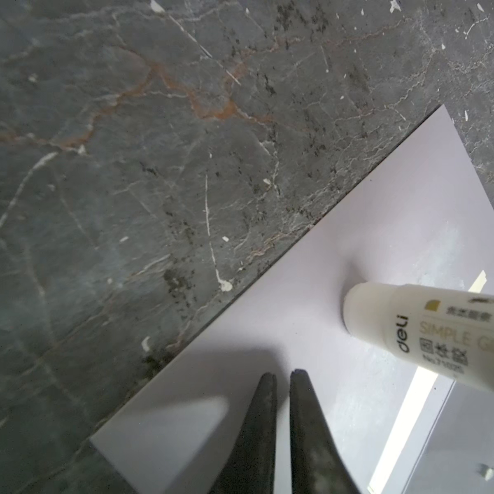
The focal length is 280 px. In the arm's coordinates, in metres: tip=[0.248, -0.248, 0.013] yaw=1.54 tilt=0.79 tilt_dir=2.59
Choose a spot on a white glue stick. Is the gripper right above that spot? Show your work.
White glue stick: pixel (486, 337)
Where the gripper would land: (274, 388)
Error right in the picture ≈ 0.034 m
Error up in the picture ≈ 0.020 m
Picture right, in the arm's axes = (cos(yaw), sin(yaw)) = (cos(1.54), sin(1.54)) = (0.031, 1.000)
Picture up, in the arm's axes = (-sin(yaw), cos(yaw)) = (-1.000, 0.031)
Move = error right × picture right + error up × picture up = 0.034 × (0.031, 1.000) + 0.020 × (-1.000, 0.031) = (-0.019, 0.035) m
New position = tip + move = (0.248, -0.248) + (-0.019, 0.035) = (0.229, -0.213) m
Distance to move = √((-0.019)² + 0.035²) = 0.040 m
Lined up (within 0.02 m)? 0.040 ≥ 0.02, so no
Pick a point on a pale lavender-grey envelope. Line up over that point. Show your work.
Pale lavender-grey envelope: pixel (315, 325)
Where the gripper would land: (274, 388)
Error right in the picture ≈ 0.017 m
Error up in the picture ≈ 0.020 m
Picture right, in the arm's axes = (cos(yaw), sin(yaw)) = (cos(1.54), sin(1.54)) = (0.031, 1.000)
Picture up, in the arm's axes = (-sin(yaw), cos(yaw)) = (-1.000, 0.031)
Move = error right × picture right + error up × picture up = 0.017 × (0.031, 1.000) + 0.020 × (-1.000, 0.031) = (-0.019, 0.018) m
New position = tip + move = (0.248, -0.248) + (-0.019, 0.018) = (0.229, -0.230) m
Distance to move = √((-0.019)² + 0.018²) = 0.026 m
Lined up to begin with (within 0.02 m)? 0.026 ≥ 0.02, so no
